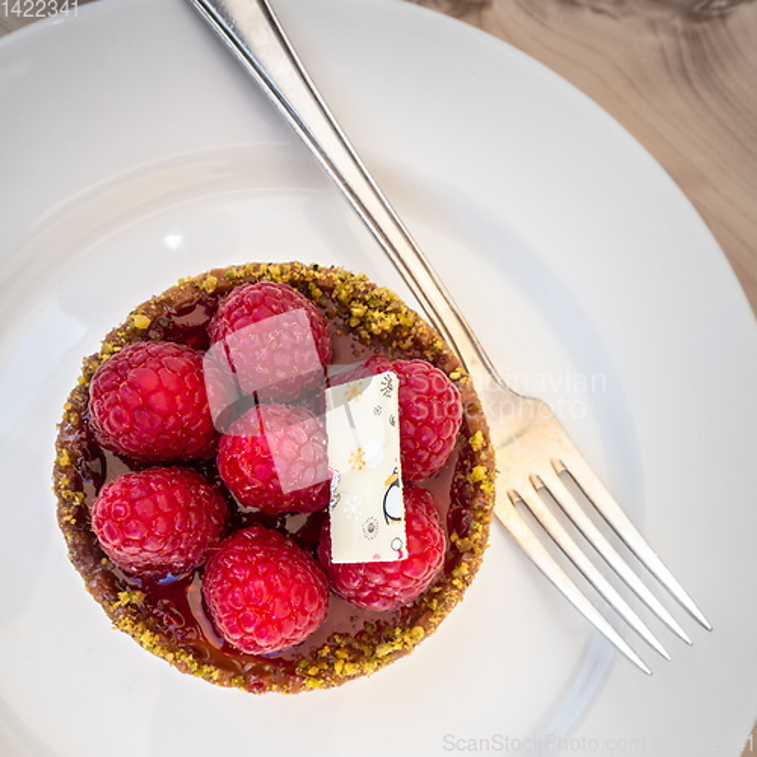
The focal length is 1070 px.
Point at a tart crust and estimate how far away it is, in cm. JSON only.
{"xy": [341, 647], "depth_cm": 19.8}
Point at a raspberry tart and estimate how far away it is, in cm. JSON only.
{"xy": [265, 479], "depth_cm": 17.9}
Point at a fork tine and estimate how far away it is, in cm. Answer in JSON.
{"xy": [585, 563], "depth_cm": 22.6}
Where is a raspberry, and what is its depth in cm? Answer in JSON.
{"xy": [159, 521], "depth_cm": 17.7}
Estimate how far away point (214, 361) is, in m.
0.188
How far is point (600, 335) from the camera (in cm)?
24.2
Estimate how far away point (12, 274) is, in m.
0.239
